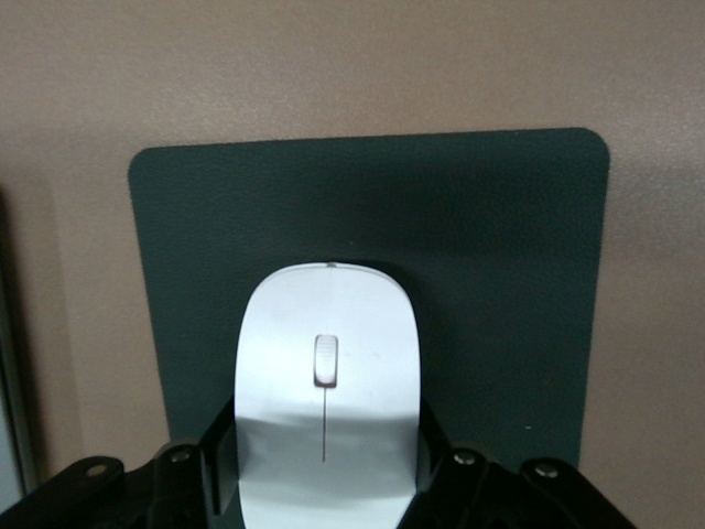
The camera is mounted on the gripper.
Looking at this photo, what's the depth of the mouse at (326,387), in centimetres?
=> 12.5 centimetres
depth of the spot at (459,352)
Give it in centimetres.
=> 15.6 centimetres
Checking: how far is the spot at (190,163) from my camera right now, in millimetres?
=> 148 millimetres
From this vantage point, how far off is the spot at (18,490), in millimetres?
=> 177 millimetres
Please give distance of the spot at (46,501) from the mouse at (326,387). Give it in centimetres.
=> 7.0 centimetres
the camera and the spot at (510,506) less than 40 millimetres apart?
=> no
